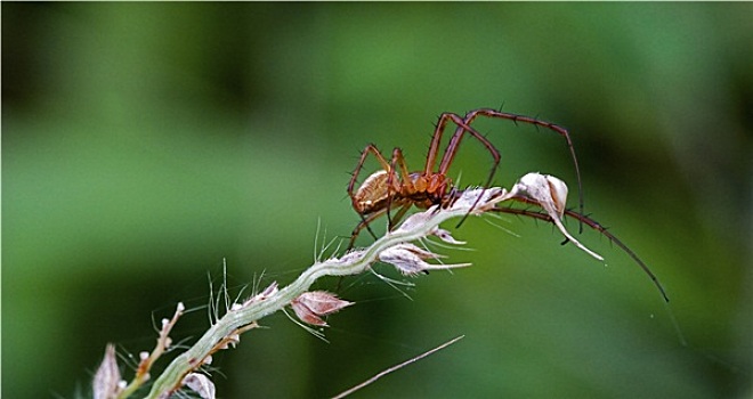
Q1. Is it more than 5 cm from the camera to the spider at <426, 179>?
A1. yes

Q2. How far do you reckon the spider at <426, 179> is from the point at <552, 192> (centimeters)?
A2. 2.7 cm

Q3. Give me the range from the camera to the point at <552, 192>. [centimeters]
A3. 6.2 cm

Q4. Between the point at <308, 308> and the point at <428, 184>, which is further from where the shot was taken?
A4. the point at <428, 184>

Q5. Does the gap between the lens and the point at <402, 185> exceed 4.1 cm?
A5. yes

